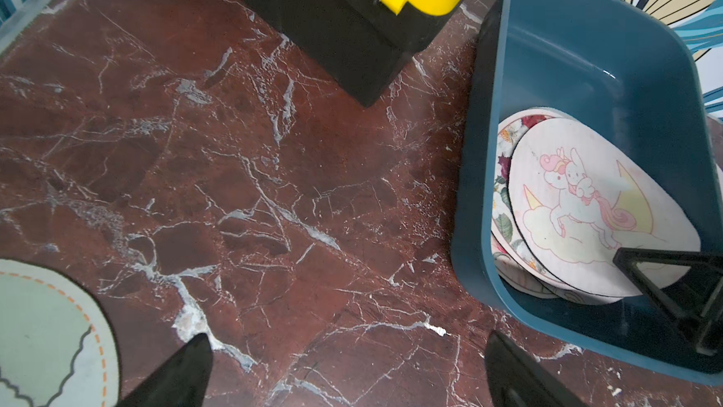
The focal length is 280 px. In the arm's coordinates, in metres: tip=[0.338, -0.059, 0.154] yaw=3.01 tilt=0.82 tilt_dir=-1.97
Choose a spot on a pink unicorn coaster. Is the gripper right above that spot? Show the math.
Pink unicorn coaster: at (586, 205)
Going straight down, the gripper lands at: (300, 307)
Offset right in the image ≈ 0.286 m
Offset up in the image ≈ 0.088 m
Image right, in the arm's axes = (cos(yaw), sin(yaw)) = (cos(3.01), sin(3.01)) = (-0.991, 0.131)
Image up, in the arm's axes = (-sin(yaw), cos(yaw)) = (-0.131, -0.991)
Move = offset right × image right + offset up × image up = 0.286 × (-0.991, 0.131) + 0.088 × (-0.131, -0.991) = (-0.295, -0.050) m
New position = tip + move = (0.338, -0.059) + (-0.295, -0.050) = (0.043, -0.109) m
Length of the move = √((-0.295)² + (-0.050)²) = 0.299 m
Lined up (within 0.02 m)? 0.299 ≥ 0.02, so no
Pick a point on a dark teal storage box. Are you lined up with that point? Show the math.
Dark teal storage box: at (552, 68)
Going straight down, the gripper lands at: (300, 307)
Offset right in the image ≈ 0.307 m
Offset up in the image ≈ 0.264 m
Image right, in the arm's axes = (cos(yaw), sin(yaw)) = (cos(3.01), sin(3.01)) = (-0.991, 0.131)
Image up, in the arm's axes = (-sin(yaw), cos(yaw)) = (-0.131, -0.991)
Move = offset right × image right + offset up × image up = 0.307 × (-0.991, 0.131) + 0.264 × (-0.131, -0.991) = (-0.339, -0.221) m
New position = tip + move = (0.338, -0.059) + (-0.339, -0.221) = (-0.001, -0.280) m
Length of the move = √((-0.339)² + (-0.221)²) = 0.405 m
Lined up (within 0.02 m)? 0.405 ≥ 0.02, so no
